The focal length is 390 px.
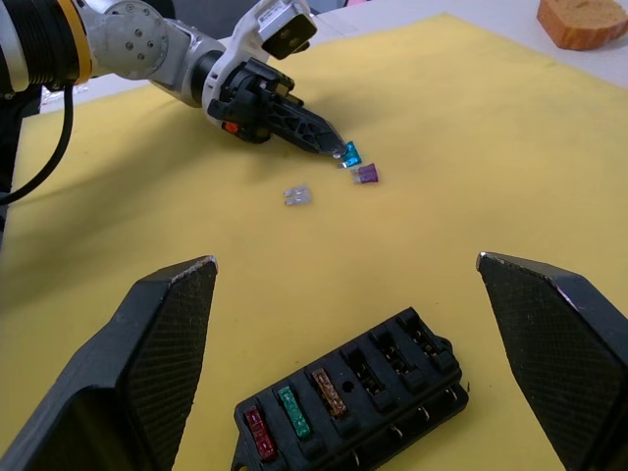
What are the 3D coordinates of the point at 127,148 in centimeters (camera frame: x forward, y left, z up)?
(34.6, 17.0, 7.5)

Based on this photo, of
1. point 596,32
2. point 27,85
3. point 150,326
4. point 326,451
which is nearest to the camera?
point 150,326

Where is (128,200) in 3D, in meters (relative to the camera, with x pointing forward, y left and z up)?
(0.295, 0.144, 0.023)

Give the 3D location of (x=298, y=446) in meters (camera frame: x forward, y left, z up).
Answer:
(0.144, 0.006, -0.082)

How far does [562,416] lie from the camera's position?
71mm

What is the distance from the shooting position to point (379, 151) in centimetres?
31.9

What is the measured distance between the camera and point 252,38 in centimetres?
30.7

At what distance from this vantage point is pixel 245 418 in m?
0.156

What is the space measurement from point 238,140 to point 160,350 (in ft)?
0.975

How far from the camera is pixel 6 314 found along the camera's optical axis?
232 mm

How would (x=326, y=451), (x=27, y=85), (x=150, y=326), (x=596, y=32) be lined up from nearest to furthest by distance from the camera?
(x=150, y=326)
(x=326, y=451)
(x=27, y=85)
(x=596, y=32)

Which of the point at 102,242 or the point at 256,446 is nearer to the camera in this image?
the point at 256,446

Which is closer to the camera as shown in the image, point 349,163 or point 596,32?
point 349,163

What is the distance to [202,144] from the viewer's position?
34.3 cm

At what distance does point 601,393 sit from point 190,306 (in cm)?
7.7

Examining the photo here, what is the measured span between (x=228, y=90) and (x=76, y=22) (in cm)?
11.1

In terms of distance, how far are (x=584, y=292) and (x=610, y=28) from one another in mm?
546

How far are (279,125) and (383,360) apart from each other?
0.216m

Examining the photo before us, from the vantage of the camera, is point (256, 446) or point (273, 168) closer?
point (256, 446)

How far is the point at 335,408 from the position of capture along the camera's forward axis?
15.0 centimetres

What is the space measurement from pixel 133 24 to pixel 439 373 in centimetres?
31.8

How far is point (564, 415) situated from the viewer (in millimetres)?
71

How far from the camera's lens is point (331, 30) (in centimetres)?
55.5
